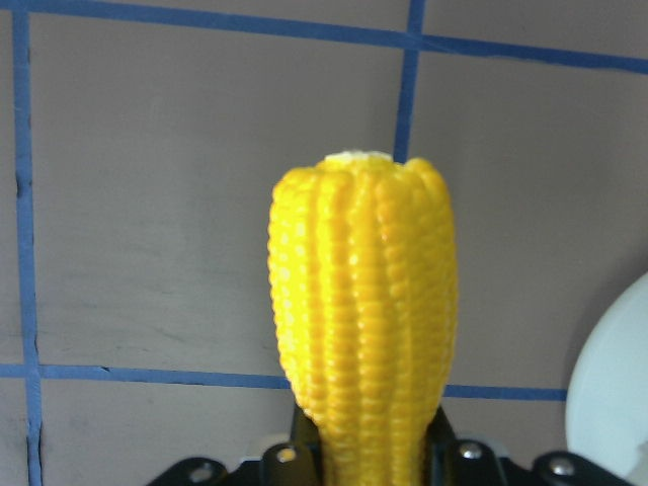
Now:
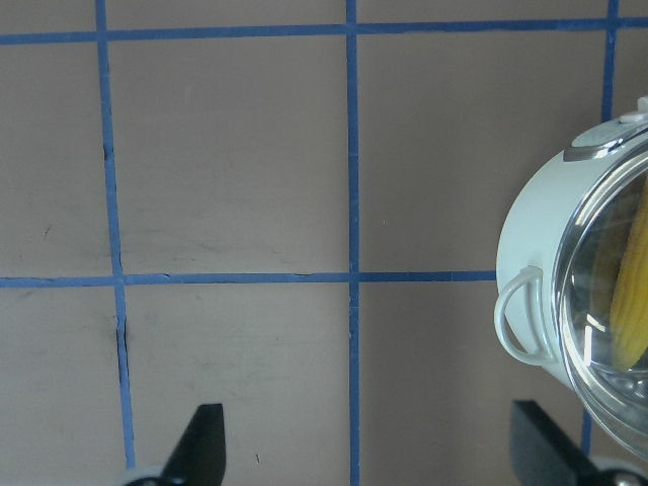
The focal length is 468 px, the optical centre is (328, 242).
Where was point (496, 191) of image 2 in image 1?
[578, 292]
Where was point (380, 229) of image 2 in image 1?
hidden
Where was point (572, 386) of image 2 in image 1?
out of view
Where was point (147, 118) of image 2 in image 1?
[87, 141]
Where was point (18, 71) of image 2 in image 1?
out of view
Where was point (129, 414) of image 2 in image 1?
out of view
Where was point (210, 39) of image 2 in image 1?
[195, 30]
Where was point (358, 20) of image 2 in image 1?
[425, 31]
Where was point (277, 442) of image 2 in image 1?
out of view
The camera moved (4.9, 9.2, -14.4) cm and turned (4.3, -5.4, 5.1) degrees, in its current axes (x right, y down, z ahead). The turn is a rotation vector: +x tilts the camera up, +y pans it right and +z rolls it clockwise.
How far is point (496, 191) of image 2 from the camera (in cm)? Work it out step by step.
Match in image 1: (578, 292)
Lens distortion: small
Corrected for the turn = (578, 292) rotated by (-4.3, 5.4, -5.1) degrees = (646, 306)
Disparity in x = 646 - 496 = 150 px
Pixels from centre = 646 - 328 = 318 px
Depth = (focal length · move right - pixels from centre · move ahead) / disparity = (468 · 4.9 - 318 · (-14.4)) / 150 = (2293.2 - (-4579.2)) / 150 = 6872.4 / 150 = 45.8 cm
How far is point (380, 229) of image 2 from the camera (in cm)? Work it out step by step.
Match in image 1: hidden, so can't triangulate
Depth ≈ 46.5 cm
